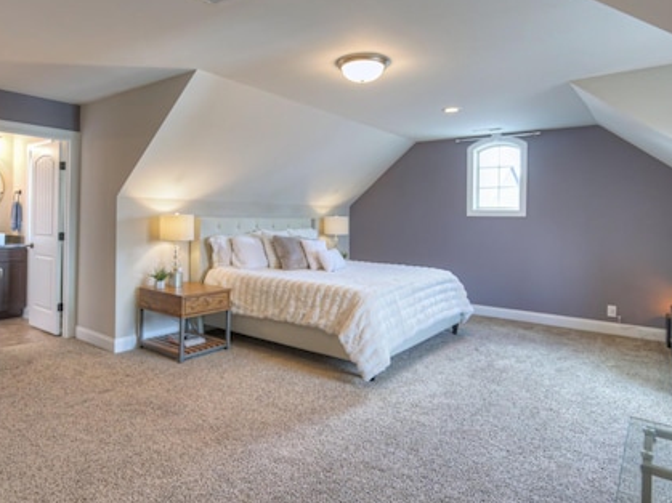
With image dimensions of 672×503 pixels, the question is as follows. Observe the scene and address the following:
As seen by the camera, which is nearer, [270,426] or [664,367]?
[270,426]

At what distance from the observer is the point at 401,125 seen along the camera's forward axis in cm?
540

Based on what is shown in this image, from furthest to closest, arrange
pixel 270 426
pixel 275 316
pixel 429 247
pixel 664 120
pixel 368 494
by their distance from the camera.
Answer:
pixel 429 247
pixel 275 316
pixel 664 120
pixel 270 426
pixel 368 494

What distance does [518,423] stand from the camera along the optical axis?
10.1 feet

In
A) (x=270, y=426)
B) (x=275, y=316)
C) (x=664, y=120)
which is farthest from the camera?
(x=275, y=316)

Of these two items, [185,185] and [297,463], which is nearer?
[297,463]

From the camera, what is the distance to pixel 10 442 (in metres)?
2.49

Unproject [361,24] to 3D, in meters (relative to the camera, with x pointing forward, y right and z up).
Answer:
(2.58, 0.14, 1.31)

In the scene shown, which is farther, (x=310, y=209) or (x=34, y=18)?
(x=310, y=209)

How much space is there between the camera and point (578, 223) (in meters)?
5.48

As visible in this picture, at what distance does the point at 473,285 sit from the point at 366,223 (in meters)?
1.81

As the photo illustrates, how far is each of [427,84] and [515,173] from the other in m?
2.60

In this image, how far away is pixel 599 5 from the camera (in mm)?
2373

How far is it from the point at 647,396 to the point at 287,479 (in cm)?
277

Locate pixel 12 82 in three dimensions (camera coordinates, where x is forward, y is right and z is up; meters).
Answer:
(3.58, -2.73, 1.42)

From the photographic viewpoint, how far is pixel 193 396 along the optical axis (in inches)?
128

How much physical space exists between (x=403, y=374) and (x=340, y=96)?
248 cm

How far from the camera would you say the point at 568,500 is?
228 centimetres

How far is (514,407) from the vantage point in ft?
10.9

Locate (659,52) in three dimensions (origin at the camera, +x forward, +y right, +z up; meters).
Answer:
(3.04, 2.06, 1.29)

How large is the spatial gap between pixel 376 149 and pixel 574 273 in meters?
2.74

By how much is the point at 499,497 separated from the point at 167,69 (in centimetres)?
340

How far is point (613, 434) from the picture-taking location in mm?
2968
